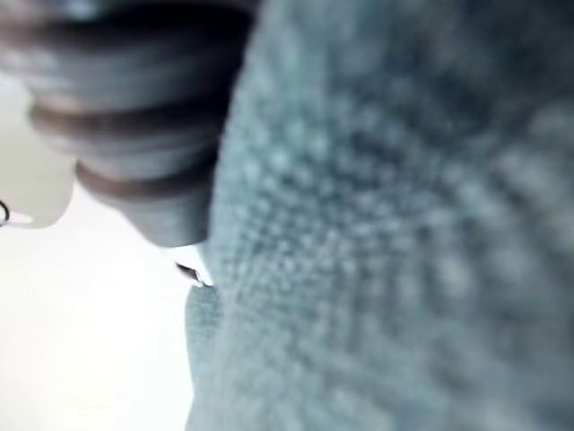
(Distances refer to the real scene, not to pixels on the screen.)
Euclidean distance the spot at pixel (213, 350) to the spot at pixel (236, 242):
40mm.
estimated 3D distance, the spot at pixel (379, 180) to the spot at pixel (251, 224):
35mm.
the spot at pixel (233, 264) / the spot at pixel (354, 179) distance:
45mm.
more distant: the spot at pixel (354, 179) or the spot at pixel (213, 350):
The spot at pixel (213, 350).
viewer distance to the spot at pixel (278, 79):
56mm.
